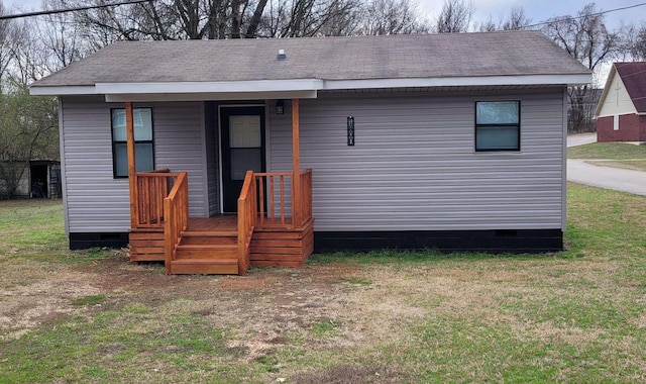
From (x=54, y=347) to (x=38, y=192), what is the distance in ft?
66.3

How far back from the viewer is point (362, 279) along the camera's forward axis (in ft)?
25.2

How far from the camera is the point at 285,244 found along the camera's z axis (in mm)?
8516

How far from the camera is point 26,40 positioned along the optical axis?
96.1ft

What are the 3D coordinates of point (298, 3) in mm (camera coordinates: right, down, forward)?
(-1047, -7969, 25875)

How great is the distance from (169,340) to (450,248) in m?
5.52

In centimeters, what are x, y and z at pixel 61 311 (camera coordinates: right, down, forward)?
(-268, 123, 626)

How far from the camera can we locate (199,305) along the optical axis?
6391mm

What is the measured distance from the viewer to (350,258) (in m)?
9.25

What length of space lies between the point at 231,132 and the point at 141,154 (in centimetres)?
149

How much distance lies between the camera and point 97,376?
4.39 meters

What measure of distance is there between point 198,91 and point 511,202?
500 cm

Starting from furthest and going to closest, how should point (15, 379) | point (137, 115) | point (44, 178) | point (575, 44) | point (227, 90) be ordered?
point (575, 44)
point (44, 178)
point (137, 115)
point (227, 90)
point (15, 379)

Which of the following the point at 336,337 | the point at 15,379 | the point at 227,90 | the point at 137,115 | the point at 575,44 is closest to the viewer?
the point at 15,379

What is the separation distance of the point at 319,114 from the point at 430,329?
4912 mm

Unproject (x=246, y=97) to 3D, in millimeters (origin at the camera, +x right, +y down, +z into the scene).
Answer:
(-1058, -1310, 8484)

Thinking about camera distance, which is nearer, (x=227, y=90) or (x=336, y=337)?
(x=336, y=337)

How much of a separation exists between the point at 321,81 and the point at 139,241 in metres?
3.44

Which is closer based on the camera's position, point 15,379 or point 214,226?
point 15,379

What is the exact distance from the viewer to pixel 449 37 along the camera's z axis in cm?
1139

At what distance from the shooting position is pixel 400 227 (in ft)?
31.6

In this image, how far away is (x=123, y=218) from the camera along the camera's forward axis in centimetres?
998

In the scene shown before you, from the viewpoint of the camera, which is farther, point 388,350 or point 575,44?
point 575,44
